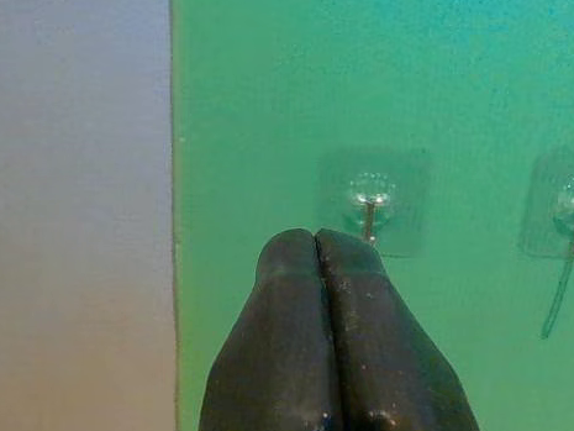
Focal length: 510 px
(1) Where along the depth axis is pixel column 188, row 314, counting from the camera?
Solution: 0.277 meters
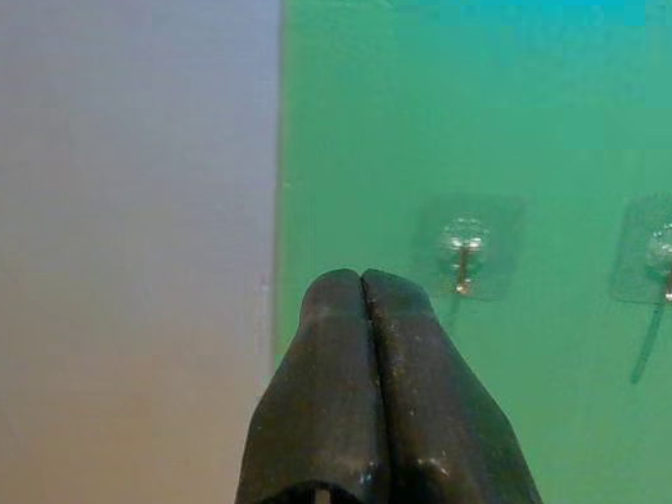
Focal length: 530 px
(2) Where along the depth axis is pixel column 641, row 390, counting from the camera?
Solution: 0.281 meters
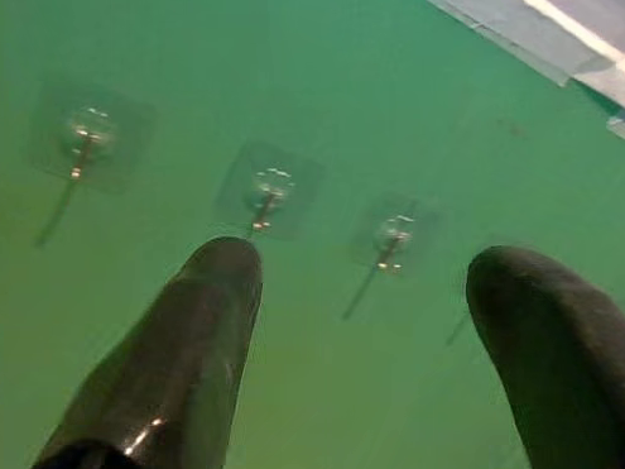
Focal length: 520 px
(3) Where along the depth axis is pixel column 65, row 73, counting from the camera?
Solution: 0.257 meters
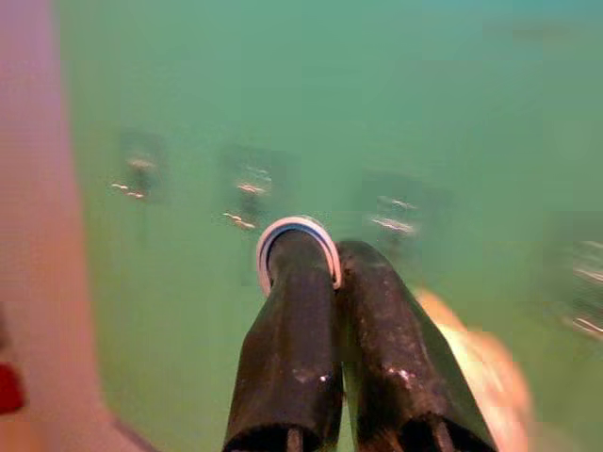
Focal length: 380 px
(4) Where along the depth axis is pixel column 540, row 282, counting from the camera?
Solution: 0.155 meters
